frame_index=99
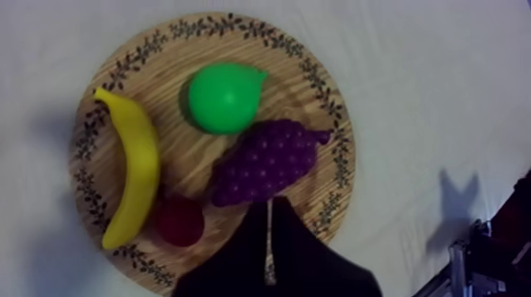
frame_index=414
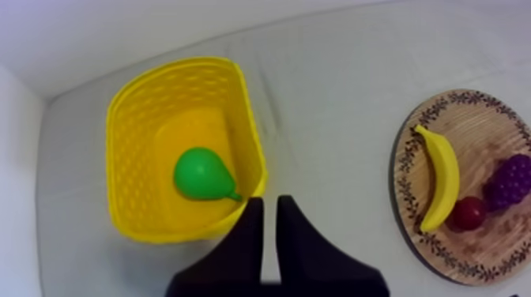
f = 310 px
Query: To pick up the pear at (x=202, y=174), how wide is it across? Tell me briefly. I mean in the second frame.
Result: About 0.075 m, judging by the image.
